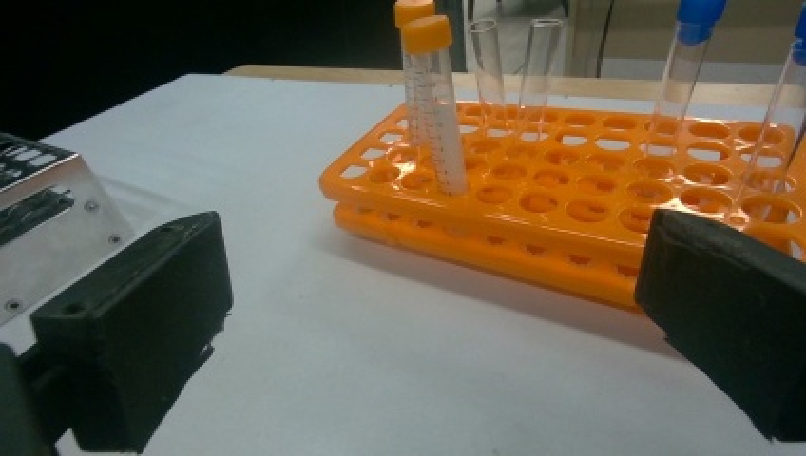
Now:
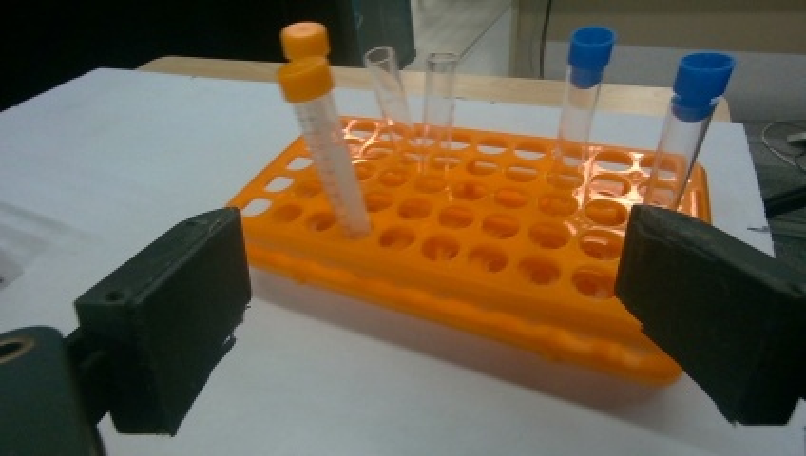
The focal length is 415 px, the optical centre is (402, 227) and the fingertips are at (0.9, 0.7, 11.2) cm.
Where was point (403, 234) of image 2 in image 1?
[500, 192]
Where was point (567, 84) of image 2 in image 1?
[674, 42]
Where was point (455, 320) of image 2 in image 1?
[549, 275]
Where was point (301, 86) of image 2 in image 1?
[421, 37]
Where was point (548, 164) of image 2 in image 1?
[641, 135]
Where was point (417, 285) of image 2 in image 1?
[512, 239]
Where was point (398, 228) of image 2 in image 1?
[494, 187]
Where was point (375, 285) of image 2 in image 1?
[467, 245]
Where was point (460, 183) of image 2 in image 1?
[552, 151]
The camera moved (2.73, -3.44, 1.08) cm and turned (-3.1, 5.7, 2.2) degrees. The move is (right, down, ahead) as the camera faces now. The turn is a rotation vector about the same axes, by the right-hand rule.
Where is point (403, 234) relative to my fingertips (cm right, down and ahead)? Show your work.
Match in image 1: (500, 192)
Lens distortion: small
Corrected for the turn = (500, 192) rotated by (3.1, -5.7, -2.2) degrees = (456, 167)
Parallax in y = 167 − 234 = -67 px
Pixels from centre = 167 − 227 = -60 px
Depth = (focal length × move down − pixels from centre × move ahead) ÷ parallax = (415 × (-3.44) − (-60) × 1.08) ÷ (-67) = (-1427.6 − (-64.8)) ÷ (-67) = -1362.8 ÷ (-67) = 20.3 cm
Right of the camera = (x − centre x) × depth ÷ focal length = (403 − 402) × 20.3 ÷ 415 = 0.0 cm
Down from the camera = (y − centre y) × depth ÷ focal length = (234 − 227) × 20.3 ÷ 415 = 0.3 cm
From the fingertips = (right, down, depth) − fingertips = (0.0, 0.3, 20.3) − (0.9, 0.7, 11.2) = (-0.9, -0.4, 9.1) cm
Would the fingertips close on that exact spot? no
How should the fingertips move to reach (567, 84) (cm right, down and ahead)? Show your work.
Match in image 1: (674, 42)
Lens distortion: small
Corrected for the turn = (674, 42) rotated by (3.1, -5.7, -2.2) degrees = (617, 17)
Parallax in y = 17 − 84 = -67 px
Pixels from centre = 17 − 227 = -210 px
Depth = (focal length × move down − pixels from centre × move ahead) ÷ parallax = (415 × (-3.44) − (-210) × 1.08) ÷ (-67) = (-1427.6 − (-226.8)) ÷ (-67) = -1200.8 ÷ (-67) = 17.9 cm
Right of the camera = (x − centre x) × depth ÷ focal length = (567 − 402) × 17.9 ÷ 415 = 7.1 cm
Down from the camera = (y − centre y) × depth ÷ focal length = (84 − 227) × 17.9 ÷ 415 = -6.2 cm
From the fingertips = (right, down, depth) − fingertips = (7.1, -6.2, 17.9) − (0.9, 0.7, 11.2) = (6.2, -6.9, 6.7) cm
Would the fingertips close on that exact spot? no
